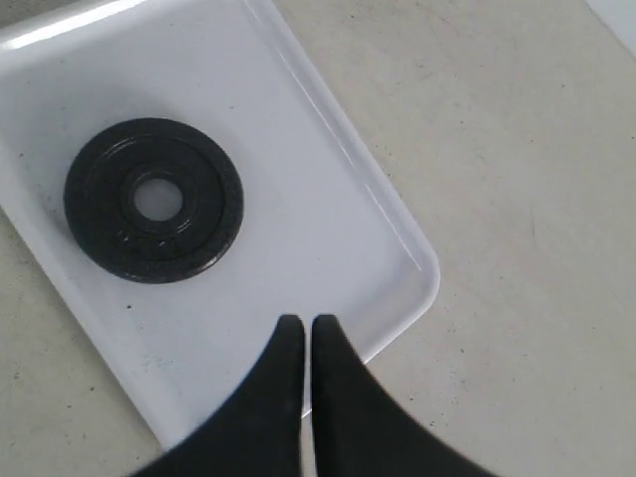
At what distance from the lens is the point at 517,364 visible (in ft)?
1.112

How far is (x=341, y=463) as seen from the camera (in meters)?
0.061

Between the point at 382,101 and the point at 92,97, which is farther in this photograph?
the point at 382,101

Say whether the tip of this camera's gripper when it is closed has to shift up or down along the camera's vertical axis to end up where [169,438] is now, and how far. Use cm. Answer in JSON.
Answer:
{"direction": "down", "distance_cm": 8.2}

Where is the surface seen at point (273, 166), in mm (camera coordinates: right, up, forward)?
(-27, 32, 309)

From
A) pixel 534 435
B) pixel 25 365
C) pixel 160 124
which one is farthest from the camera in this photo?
pixel 534 435

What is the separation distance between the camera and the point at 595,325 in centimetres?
36.9

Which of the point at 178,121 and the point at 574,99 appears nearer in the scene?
the point at 178,121

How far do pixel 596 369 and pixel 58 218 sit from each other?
14.62 inches

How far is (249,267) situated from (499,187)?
199 mm

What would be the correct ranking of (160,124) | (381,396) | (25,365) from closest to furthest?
(381,396) → (25,365) → (160,124)

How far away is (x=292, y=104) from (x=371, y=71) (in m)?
0.069

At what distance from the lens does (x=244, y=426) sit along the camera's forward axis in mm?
71

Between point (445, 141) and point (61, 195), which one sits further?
point (445, 141)

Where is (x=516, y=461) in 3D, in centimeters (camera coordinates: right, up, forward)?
(13.0, -15.9, 32.2)

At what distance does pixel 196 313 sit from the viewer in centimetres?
27.4

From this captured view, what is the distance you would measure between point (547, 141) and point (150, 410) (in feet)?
1.126

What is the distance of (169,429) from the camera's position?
0.257 meters

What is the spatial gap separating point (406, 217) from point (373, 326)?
0.075m

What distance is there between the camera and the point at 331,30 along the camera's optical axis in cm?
34.8

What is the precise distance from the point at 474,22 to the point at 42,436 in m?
0.402

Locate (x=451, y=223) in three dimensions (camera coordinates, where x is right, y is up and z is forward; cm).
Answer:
(9.5, -0.4, 34.6)

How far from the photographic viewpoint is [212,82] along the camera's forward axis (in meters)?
0.306

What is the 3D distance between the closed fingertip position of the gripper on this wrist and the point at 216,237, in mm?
163

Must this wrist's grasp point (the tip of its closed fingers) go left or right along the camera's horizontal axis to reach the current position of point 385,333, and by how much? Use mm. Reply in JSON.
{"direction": "right", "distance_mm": 43}

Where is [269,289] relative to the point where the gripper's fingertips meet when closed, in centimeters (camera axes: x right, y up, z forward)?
(-2.7, -1.1, 17.1)

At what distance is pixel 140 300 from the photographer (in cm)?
26.6
